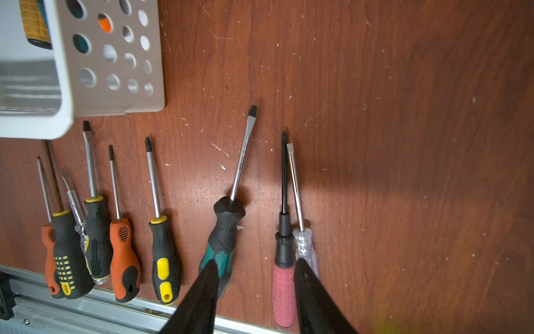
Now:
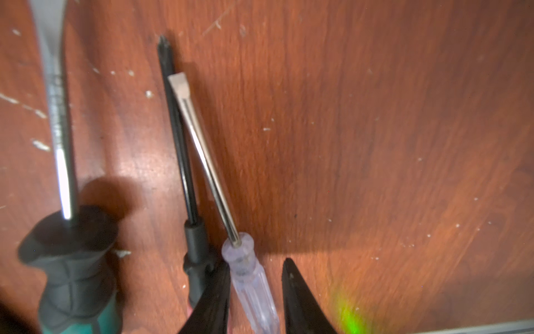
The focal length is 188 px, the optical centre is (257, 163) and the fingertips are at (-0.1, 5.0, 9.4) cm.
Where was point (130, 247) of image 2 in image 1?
[243, 224]
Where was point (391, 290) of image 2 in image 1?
[422, 307]
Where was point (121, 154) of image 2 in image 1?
[253, 175]
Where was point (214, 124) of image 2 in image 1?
[298, 165]
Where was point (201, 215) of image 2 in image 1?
[288, 211]
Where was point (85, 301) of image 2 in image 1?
[228, 242]
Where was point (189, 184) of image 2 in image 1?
[282, 193]
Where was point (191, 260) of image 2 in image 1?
[282, 234]
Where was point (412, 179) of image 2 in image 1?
[422, 210]
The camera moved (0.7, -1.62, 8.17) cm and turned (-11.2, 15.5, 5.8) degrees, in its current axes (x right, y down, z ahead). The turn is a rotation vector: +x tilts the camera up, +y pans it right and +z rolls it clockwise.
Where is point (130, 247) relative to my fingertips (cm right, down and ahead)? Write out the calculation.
Same point in image 1: (243, 224)
Lens distortion: small
Corrected for the turn = (243, 224) rotated by (11.2, -15.5, -5.8) degrees = (196, 191)
Shift in x = 196 - 130 = 66 px
Pixels from centre = 196 - 257 = -61 px
Depth = (focal length * move right - pixels from centre * move ahead) / shift = (188 * 0.7 - (-61) * 8.17) / 66 = (131.6 - (-498.37)) / 66 = 629.97 / 66 = 9.5 cm
Right of the camera ≈ -6.5 cm
Down from the camera ≈ 4.0 cm
From the fingertips = (right, down, depth) - fingertips = (-6.5, 4.0, 9.5) - (-0.1, 5.0, 9.4) = (-6.4, -1.0, 0.1) cm
Is that point where the fingertips would close? no
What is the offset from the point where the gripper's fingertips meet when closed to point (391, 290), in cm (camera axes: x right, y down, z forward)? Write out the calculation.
Same point in image 1: (422, 307)
Lens distortion: small
Corrected for the turn = (422, 307) rotated by (11.2, -15.5, -5.8) degrees = (345, 228)
Shift in y = 228 - 290 = -62 px
Pixels from centre = 228 - 163 = 65 px
Depth = (focal length * move down - pixels from centre * move ahead) / shift = (188 * (-1.62) - 65 * 8.17) / (-62) = (-304.56 - 531.05) / (-62) = -835.61 / (-62) = 13.5 cm
Right of the camera ≈ 9.7 cm
Down from the camera ≈ 8.6 cm
From the fingertips = (right, down, depth) - fingertips = (9.7, 8.6, 13.5) - (-0.1, 5.0, 9.4) = (9.8, 3.6, 4.1) cm
Is that point where the fingertips would close? no
